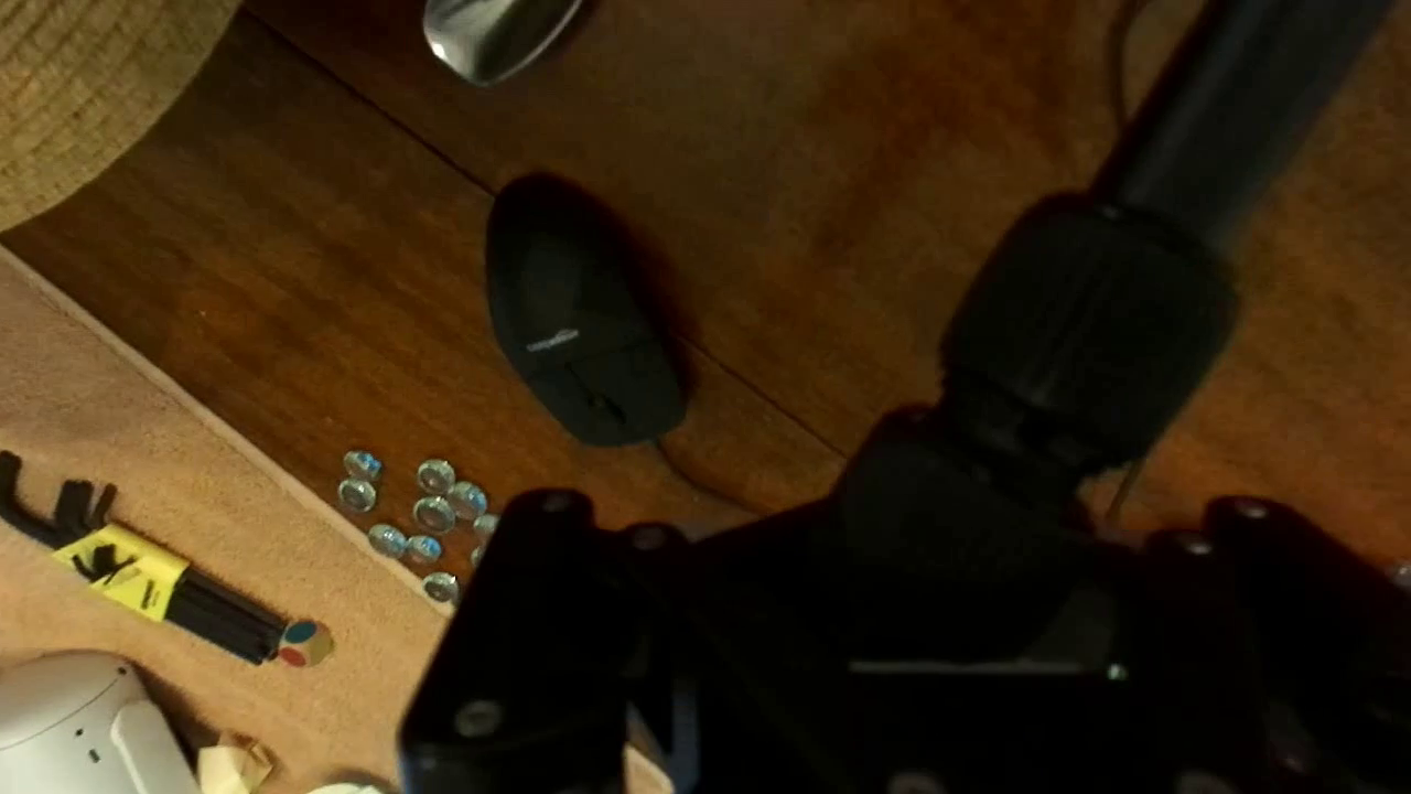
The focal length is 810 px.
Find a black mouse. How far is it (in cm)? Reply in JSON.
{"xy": [584, 321], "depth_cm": 27.7}
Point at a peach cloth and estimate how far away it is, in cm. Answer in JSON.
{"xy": [222, 508], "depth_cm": 42.2}
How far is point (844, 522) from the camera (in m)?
0.11
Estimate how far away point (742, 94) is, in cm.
25.5
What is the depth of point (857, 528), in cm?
11.1
